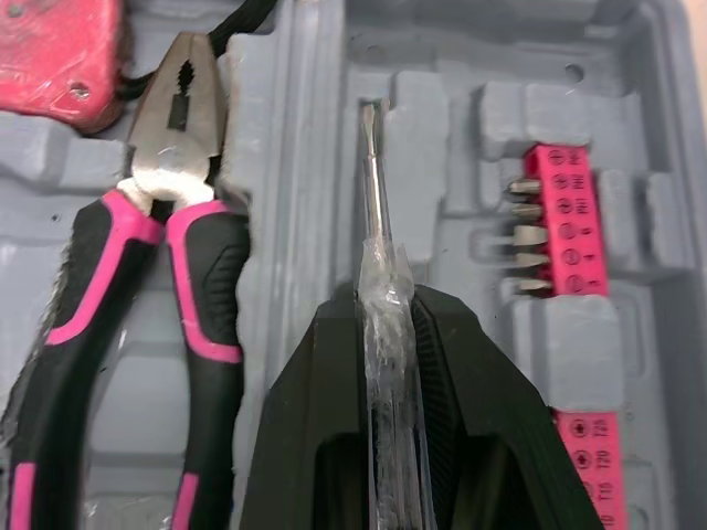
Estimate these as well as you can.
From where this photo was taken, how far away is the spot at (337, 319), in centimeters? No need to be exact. roughly 8 centimeters
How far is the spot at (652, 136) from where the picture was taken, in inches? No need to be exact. roughly 6 inches
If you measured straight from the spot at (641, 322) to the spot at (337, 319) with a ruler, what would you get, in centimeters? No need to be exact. roughly 11 centimeters
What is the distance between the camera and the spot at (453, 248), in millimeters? roughly 135 millimeters
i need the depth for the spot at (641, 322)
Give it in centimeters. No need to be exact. roughly 14 centimeters
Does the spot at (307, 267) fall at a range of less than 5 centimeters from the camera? no
